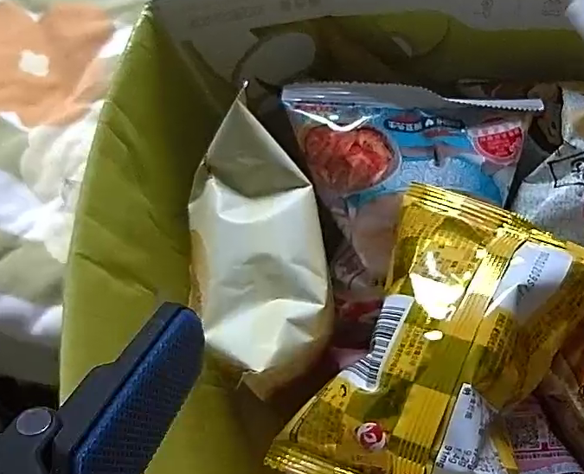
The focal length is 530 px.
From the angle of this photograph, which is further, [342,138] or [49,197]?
[49,197]

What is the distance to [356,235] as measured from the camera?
8.51 inches

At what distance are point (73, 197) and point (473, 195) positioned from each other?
1.555ft

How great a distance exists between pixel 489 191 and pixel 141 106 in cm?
15.3

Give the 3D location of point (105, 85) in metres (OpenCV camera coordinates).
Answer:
(-0.247, -0.180, 0.635)

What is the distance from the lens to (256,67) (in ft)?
0.87

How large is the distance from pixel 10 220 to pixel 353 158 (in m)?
0.46

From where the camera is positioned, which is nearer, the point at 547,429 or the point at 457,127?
the point at 547,429

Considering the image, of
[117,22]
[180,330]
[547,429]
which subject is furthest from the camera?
[117,22]

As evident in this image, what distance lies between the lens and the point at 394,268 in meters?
0.19

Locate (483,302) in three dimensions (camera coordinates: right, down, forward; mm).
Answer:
(57, 21, 154)

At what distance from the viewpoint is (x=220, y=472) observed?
0.21 metres

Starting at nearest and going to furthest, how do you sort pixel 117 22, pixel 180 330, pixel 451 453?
pixel 180 330, pixel 451 453, pixel 117 22

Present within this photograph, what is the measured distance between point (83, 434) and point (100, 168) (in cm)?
13.3

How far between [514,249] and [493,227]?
0.045 ft

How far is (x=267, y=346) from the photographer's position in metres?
0.17

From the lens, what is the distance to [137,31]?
220 mm

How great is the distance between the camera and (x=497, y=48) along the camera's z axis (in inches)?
9.52

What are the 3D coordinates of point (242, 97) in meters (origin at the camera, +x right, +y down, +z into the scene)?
(-0.021, -0.055, 0.208)

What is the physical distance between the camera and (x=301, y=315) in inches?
7.24

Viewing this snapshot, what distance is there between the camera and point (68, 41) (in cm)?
66.6

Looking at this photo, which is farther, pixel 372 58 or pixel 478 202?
pixel 372 58
